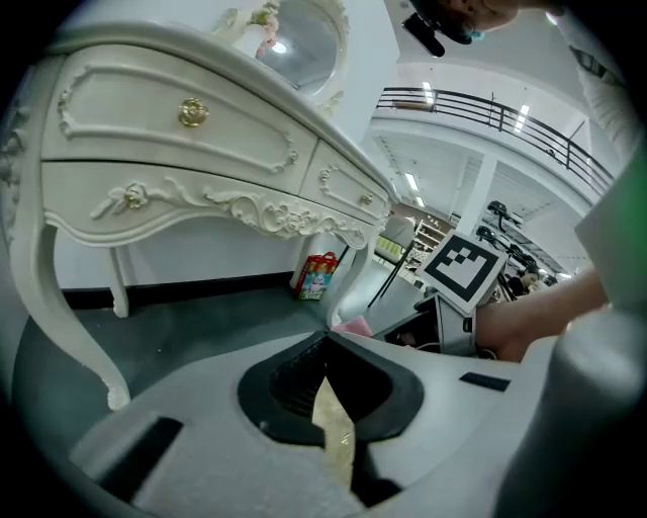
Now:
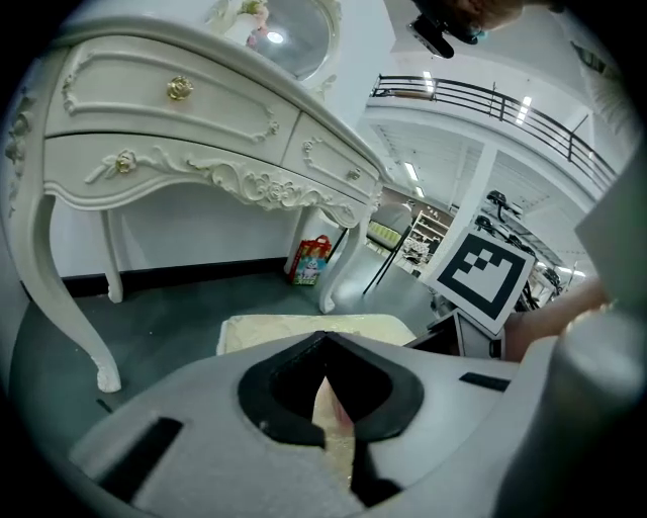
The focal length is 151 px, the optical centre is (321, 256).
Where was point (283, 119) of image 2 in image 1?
[301, 148]
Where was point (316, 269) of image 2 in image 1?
[323, 284]
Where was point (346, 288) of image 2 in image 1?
[351, 302]
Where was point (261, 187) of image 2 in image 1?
[279, 218]
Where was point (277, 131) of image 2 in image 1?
[296, 160]
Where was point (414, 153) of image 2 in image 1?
[415, 163]
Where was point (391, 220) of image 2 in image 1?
[395, 233]
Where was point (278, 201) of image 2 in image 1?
[295, 231]
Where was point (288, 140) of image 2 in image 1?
[306, 169]
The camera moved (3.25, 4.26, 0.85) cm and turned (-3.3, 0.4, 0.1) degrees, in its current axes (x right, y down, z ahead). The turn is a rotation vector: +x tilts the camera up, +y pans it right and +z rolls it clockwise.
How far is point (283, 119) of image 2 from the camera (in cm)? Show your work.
Match in image 1: (301, 148)
Lens distortion: too large to triangulate
Depth by eye ≈ 21.1 cm
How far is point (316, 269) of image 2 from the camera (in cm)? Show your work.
Match in image 1: (323, 284)
Lens distortion: small
Corrected for the turn = (323, 284) rotated by (3.3, -0.4, -0.1) degrees = (322, 275)
Disparity in x = 322 - 316 = 6 px, too small to triangulate
Depth by eye ≈ 94.9 cm
